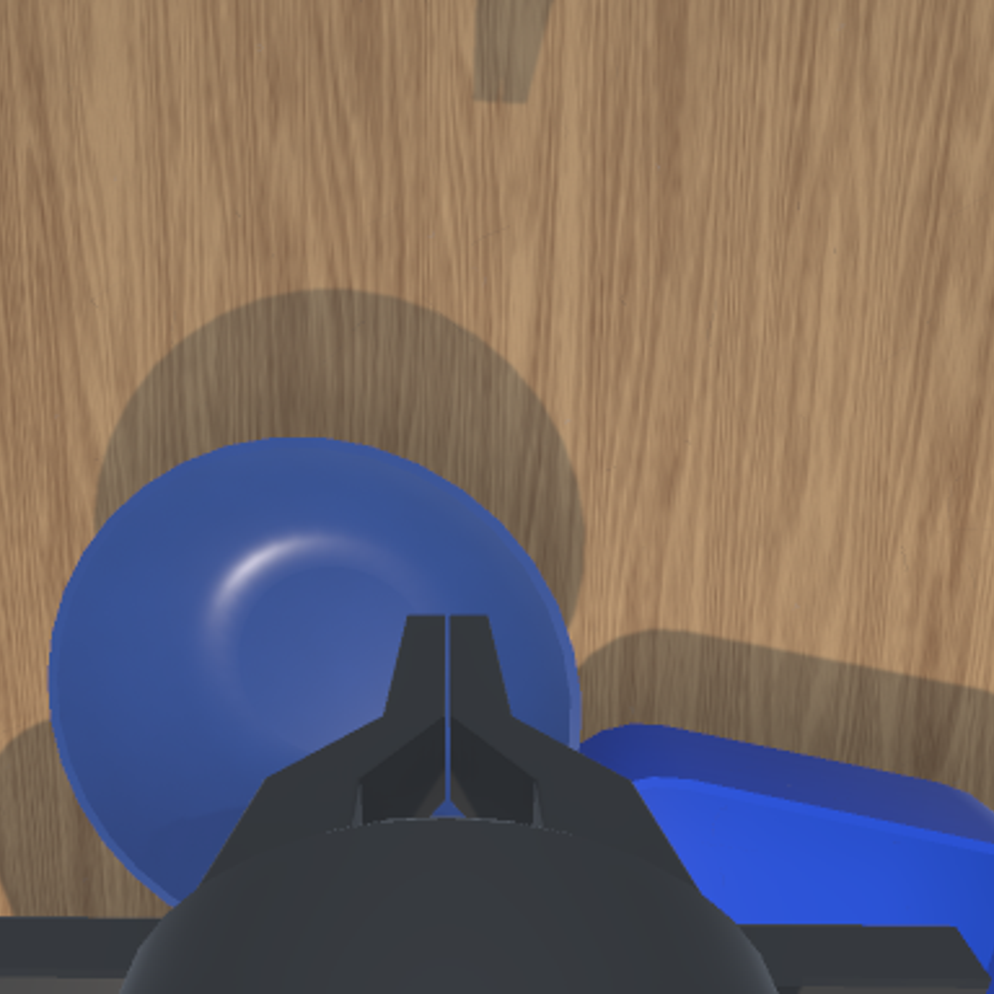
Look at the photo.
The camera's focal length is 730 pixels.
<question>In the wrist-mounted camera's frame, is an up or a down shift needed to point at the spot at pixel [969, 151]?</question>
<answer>Up</answer>
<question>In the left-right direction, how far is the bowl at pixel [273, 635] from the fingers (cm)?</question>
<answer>Left: 5.9 cm</answer>
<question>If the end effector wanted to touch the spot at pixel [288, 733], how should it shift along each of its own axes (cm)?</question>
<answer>Left: 5.4 cm; down: 10.1 cm; forward: 9.5 cm</answer>
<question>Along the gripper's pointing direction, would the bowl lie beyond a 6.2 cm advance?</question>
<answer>Yes</answer>
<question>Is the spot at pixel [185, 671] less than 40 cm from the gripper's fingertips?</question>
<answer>Yes</answer>
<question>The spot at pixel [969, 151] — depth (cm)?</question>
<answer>21.1 cm</answer>
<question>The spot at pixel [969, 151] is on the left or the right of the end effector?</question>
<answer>Right</answer>
